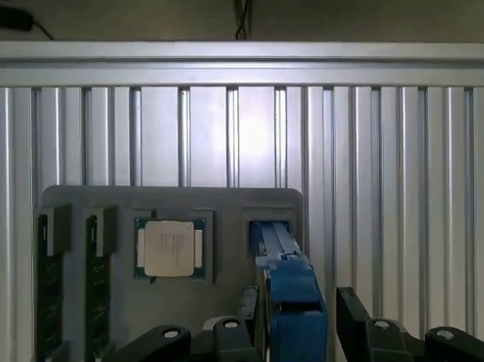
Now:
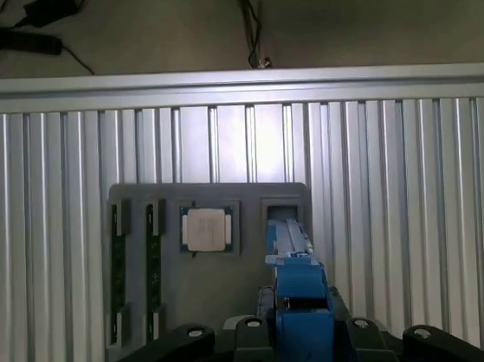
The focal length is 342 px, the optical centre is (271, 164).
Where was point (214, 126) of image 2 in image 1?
[186, 113]
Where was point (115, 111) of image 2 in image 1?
[56, 88]
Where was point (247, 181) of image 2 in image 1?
[226, 185]
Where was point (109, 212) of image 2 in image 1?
[35, 226]
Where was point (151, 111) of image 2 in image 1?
[104, 90]
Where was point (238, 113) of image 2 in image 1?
[218, 97]
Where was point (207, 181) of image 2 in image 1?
[175, 183]
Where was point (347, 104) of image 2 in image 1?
[358, 89]
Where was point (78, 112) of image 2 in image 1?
[5, 89]
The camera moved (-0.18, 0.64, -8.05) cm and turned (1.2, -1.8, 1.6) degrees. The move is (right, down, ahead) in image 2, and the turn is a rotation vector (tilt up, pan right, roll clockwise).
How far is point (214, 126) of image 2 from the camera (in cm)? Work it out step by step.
Match in image 1: (186, 113)
Lens distortion: small
Without the rotation = (186, 113) rotated by (-1.2, 1.8, -1.6) degrees = (196, 123)
Shift in x = 196 - 214 = -18 px
Pixels from centre = 196 - 271 = -75 px
Depth = (focal length * move right - pixels from centre * move ahead) / shift = (342 * (-0.18) - (-75) * (-8.05)) / (-18) = (-61.56 - 603.75) / (-18) = -665.31 / (-18) = 37.0 cm
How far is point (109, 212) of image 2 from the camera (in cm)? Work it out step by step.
Match in image 1: (35, 226)
Lens distortion: small
Without the rotation = (35, 226) rotated by (-1.2, 1.8, -1.6) degrees = (51, 238)
Shift in x = 51 - 109 = -58 px
Pixels from centre = 51 - 271 = -220 px
Depth = (focal length * move right - pixels from centre * move ahead) / shift = (342 * (-0.18) - (-220) * (-8.05)) / (-58) = (-61.56 - 1771) / (-58) = -1832.56 / (-58) = 31.6 cm
